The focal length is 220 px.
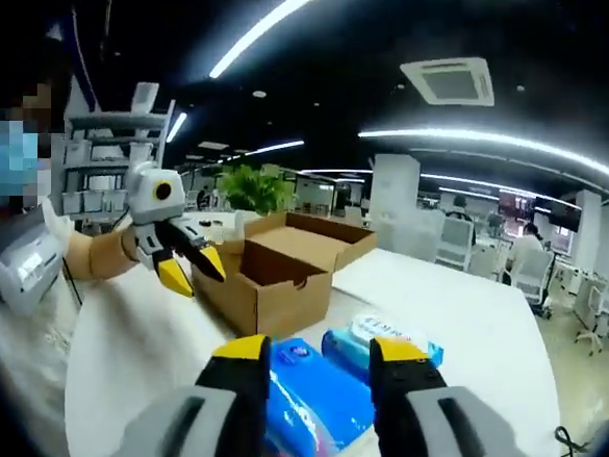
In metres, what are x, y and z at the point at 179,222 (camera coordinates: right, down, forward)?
(-0.170, -0.010, 0.262)

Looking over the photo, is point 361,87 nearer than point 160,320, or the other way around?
point 160,320

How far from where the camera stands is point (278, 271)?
0.460m

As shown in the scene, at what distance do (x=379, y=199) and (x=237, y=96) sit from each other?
4020 mm

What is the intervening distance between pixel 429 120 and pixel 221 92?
345.1 cm

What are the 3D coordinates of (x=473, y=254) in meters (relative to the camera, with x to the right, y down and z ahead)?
(2.024, 0.286, 2.043)

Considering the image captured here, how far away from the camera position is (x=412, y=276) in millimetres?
673

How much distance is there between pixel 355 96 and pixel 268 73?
1.305 m

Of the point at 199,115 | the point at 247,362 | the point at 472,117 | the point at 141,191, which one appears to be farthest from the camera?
the point at 199,115

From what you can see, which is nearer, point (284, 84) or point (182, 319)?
point (182, 319)

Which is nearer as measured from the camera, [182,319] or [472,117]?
[182,319]

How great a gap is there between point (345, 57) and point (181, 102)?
3110mm

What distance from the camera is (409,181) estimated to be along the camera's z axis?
5.141 metres

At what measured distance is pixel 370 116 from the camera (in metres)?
3.324

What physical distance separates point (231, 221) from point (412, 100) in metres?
2.834

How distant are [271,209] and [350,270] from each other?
0.451 metres

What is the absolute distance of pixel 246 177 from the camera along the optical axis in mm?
921

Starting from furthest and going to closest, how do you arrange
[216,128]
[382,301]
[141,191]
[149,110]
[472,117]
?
[216,128]
[472,117]
[149,110]
[382,301]
[141,191]

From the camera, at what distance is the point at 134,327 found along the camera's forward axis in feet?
0.787

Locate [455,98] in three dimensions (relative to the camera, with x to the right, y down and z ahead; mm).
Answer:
(1795, -1623, 1822)

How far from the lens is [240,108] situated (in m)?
3.621

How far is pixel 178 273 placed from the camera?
0.188m

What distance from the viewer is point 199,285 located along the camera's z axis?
1.384 feet
